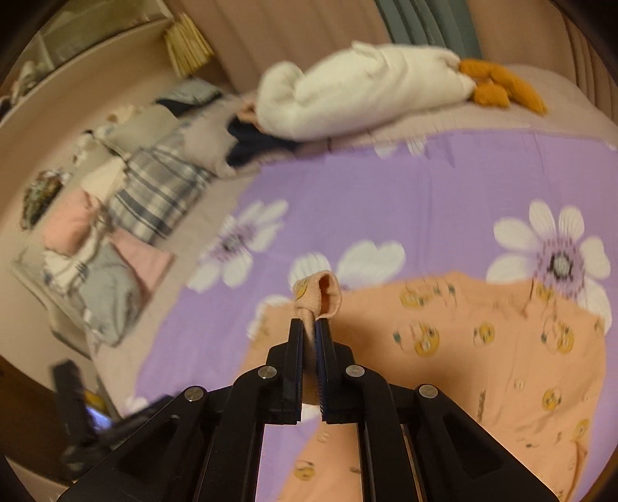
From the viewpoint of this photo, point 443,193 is 13.3 in away.
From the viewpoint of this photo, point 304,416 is 8.8 in away.
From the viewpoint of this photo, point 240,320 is 13.7 in away.
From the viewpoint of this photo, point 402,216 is 13.6 in away.
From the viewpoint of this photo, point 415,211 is 13.4 in away.
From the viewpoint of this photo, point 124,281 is 18.2 in away.
